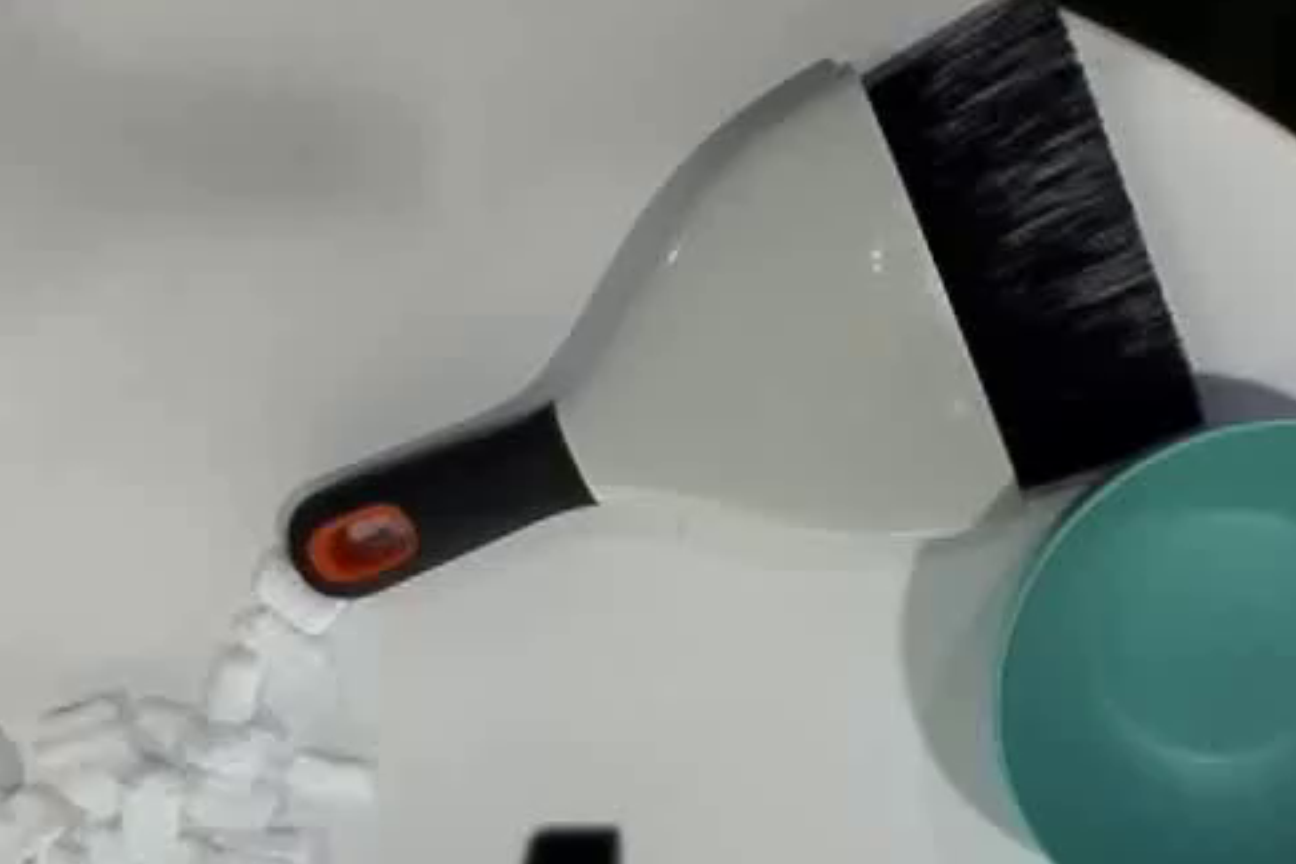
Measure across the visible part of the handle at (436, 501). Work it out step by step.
Physical span ≈ 9.8 cm
Edge pixels: (290, 562), (566, 448)
Span in pixels = √((566 - 290)² + (562 - 448)²) = 299 px
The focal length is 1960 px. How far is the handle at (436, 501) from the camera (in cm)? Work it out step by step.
Depth = focal length · physical span / span in pixels = 1960 · 9.8 / 299 = 64.2 cm
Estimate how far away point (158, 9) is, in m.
0.587
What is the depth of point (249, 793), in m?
0.678
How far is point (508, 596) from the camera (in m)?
0.660
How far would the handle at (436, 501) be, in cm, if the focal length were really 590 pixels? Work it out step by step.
Depth = focal length · physical span / span in pixels = 590 · 9.8 / 299 = 19.3 cm
